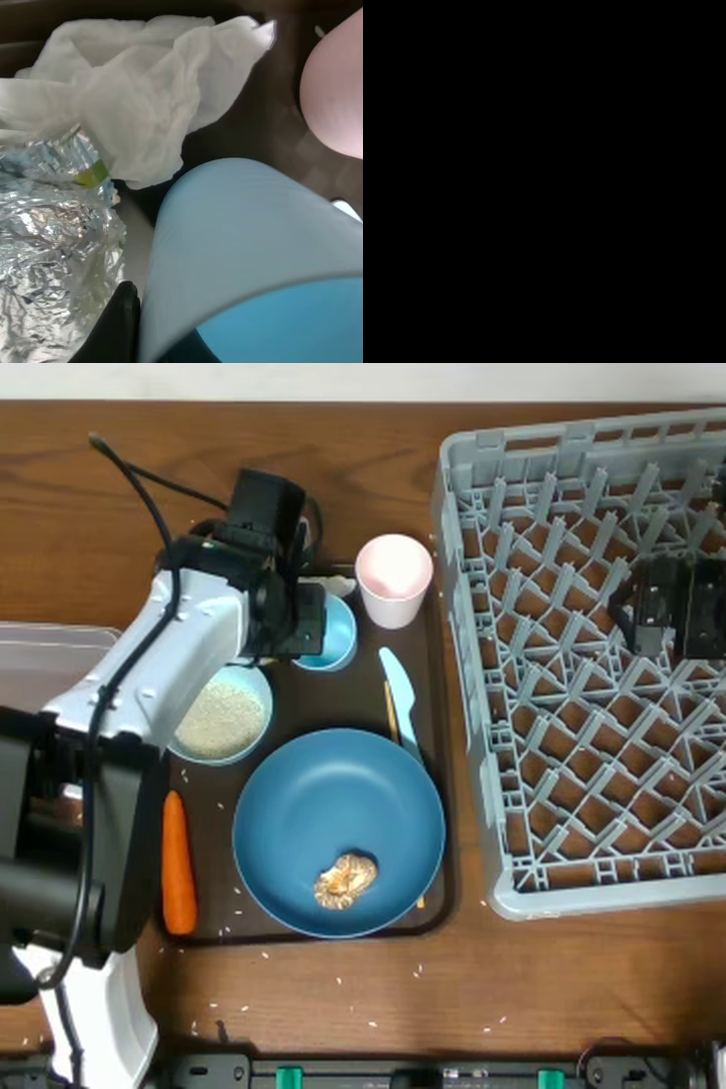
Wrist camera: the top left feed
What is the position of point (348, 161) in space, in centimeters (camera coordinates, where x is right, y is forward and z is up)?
(7.6, 16.1, 0.9)

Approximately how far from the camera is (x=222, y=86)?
0.119 meters

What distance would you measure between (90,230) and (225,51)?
79mm

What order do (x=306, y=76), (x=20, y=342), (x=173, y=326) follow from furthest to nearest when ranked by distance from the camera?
(x=306, y=76) > (x=20, y=342) > (x=173, y=326)

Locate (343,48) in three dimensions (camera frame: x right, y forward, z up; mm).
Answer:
(54, 116, 45)

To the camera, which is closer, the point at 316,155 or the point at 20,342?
the point at 20,342

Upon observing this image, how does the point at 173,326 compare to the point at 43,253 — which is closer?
the point at 173,326

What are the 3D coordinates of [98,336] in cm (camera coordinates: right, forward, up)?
(-1.6, 6.1, -3.0)

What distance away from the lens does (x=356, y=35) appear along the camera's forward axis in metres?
0.111

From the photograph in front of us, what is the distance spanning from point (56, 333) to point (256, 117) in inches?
4.58

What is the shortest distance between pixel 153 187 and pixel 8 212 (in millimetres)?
60

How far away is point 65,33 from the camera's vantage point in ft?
0.368

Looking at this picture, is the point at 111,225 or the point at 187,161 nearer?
the point at 111,225

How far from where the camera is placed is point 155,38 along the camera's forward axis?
0.122 meters

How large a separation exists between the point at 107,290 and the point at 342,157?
12.1 centimetres

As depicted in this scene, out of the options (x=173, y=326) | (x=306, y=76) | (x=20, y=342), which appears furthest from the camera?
(x=306, y=76)

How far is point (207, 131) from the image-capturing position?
0.145 metres

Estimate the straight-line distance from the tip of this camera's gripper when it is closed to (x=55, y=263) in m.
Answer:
0.035

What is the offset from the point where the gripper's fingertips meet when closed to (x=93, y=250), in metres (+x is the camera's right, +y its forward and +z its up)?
(-0.019, 0.018, 0.010)

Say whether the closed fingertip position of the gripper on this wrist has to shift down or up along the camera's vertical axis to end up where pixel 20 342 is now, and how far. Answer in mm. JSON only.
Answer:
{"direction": "down", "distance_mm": 19}

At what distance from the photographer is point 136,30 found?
0.120 m

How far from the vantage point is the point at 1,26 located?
0.392 feet

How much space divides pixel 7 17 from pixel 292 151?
0.433 ft

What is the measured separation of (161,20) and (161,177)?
0.061 m

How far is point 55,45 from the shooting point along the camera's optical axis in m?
0.111

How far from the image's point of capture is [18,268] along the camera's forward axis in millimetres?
107

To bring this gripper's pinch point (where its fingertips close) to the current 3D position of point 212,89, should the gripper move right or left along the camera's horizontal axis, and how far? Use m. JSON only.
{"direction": "right", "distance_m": 0.023}
